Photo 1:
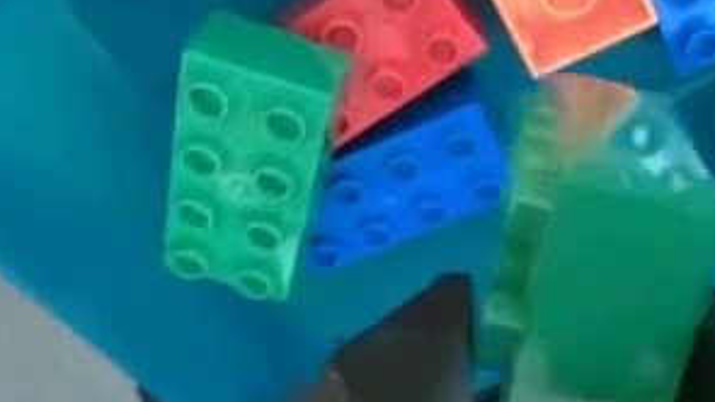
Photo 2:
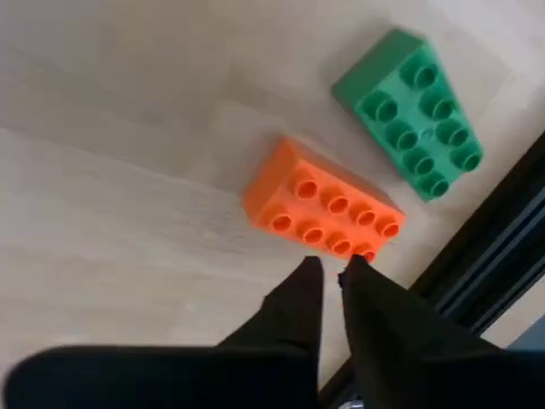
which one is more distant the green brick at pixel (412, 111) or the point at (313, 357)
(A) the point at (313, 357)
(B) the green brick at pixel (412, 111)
B
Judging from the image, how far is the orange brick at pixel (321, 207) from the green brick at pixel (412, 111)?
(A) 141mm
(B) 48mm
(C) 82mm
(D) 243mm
B
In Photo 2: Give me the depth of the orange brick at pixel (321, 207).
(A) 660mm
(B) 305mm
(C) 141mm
C
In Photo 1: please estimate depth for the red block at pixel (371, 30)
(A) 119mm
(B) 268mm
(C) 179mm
C
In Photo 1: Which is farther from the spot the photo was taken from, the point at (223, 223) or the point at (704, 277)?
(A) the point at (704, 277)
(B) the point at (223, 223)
B
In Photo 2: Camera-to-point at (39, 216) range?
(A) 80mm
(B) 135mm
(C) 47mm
B
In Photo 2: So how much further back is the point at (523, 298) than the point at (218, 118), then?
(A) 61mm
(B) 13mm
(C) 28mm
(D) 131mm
D
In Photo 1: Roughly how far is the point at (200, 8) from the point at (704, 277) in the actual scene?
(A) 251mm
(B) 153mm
B
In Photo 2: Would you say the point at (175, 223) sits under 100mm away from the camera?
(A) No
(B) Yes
A
